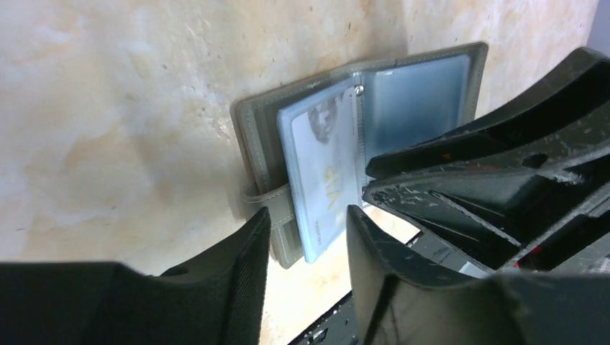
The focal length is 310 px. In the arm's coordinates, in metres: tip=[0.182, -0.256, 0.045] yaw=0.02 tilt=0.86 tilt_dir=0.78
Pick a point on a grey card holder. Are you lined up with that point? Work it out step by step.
Grey card holder: at (416, 89)
Spot straight below the gripper: (293, 203)
Offset right in the picture ≈ 0.078 m
Offset up in the picture ≈ 0.055 m
Picture right, in the arm's axes = (cos(yaw), sin(yaw)) = (cos(0.02), sin(0.02)) = (1.000, 0.020)
Picture up, in the arm's axes = (-sin(yaw), cos(yaw)) = (-0.020, 1.000)
Move = offset right * picture right + offset up * picture up = 0.078 * (1.000, 0.020) + 0.055 * (-0.020, 1.000) = (0.077, 0.057) m
New position = tip + move = (0.182, -0.256) + (0.077, 0.057) = (0.259, -0.199) m
Distance to move = sqrt(0.077^2 + 0.057^2) = 0.096 m
Lined up (within 0.02 m)? 0.096 >= 0.02, so no
